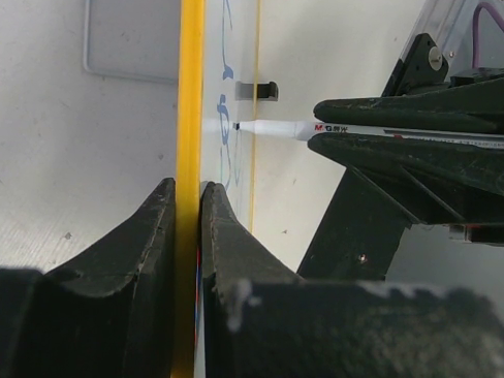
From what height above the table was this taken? 330 mm.
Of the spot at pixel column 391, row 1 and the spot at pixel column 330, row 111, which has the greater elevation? The spot at pixel column 330, row 111.
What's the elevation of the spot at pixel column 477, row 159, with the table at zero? 238 mm.
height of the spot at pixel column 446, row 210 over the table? 212 mm.
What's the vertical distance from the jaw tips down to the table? 201 mm.
